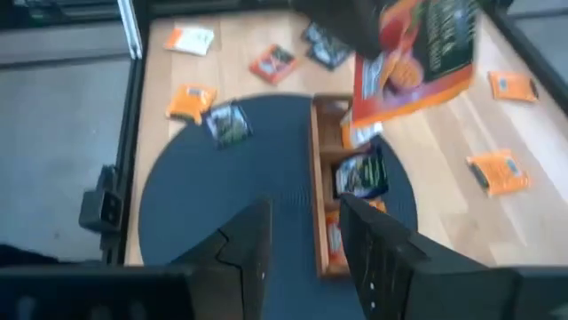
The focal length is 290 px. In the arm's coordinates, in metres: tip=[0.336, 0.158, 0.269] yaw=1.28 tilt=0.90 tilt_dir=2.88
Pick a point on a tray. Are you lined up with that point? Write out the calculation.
Tray: at (330, 192)
Where the gripper would land if lowered straight down: (299, 294)
Offset right in the image ~ 0.047 m
Offset up in the image ~ 0.129 m
Image right, in the arm's axes = (cos(yaw), sin(yaw)) = (cos(1.28), sin(1.28)) = (0.287, 0.958)
Image up, in the arm's axes = (-sin(yaw), cos(yaw)) = (-0.958, 0.287)
Move = offset right * image right + offset up * image up = 0.047 * (0.287, 0.958) + 0.129 * (-0.958, 0.287) = (-0.110, 0.082) m
Goal = tip + move = (0.336, 0.158) + (-0.110, 0.082) = (0.226, 0.240) m
Distance to move = sqrt((-0.110)**2 + 0.082**2) = 0.137 m
Lined up (within 0.02 m)? 0.137 >= 0.02, so no
